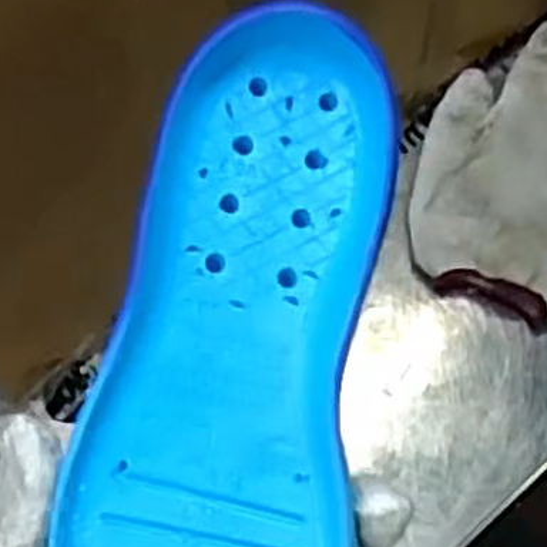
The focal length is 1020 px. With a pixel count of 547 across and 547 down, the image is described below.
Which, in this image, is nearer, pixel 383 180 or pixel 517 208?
pixel 383 180

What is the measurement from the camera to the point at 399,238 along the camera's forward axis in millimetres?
597

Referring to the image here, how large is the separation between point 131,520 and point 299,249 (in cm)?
9.9

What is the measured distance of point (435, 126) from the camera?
2.019ft

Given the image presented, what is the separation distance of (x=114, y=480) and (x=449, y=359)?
0.31m

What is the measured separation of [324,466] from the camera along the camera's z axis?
305mm

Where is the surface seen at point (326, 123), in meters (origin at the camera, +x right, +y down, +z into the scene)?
(0.017, -0.048, 0.334)

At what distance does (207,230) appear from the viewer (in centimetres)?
32.4

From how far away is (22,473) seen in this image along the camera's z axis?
0.30 meters

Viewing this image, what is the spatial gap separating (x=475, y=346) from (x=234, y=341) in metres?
0.30

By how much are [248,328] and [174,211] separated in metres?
0.04

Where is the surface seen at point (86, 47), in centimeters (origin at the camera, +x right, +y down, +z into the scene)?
(-7.0, -8.4, 39.1)

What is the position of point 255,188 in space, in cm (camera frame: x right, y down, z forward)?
(-0.6, -2.7, 33.0)

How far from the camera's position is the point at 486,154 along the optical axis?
613 millimetres

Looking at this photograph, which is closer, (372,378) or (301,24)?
(301,24)

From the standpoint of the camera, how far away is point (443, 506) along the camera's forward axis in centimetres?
54.1

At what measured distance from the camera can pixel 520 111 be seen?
617 mm

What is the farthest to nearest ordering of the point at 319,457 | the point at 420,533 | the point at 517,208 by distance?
the point at 517,208
the point at 420,533
the point at 319,457

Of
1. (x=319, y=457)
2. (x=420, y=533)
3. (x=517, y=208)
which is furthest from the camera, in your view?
(x=517, y=208)

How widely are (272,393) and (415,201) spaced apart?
0.31 metres

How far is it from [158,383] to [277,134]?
0.09 m

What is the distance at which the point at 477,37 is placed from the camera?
2.043ft

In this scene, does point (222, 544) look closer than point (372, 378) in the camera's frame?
Yes
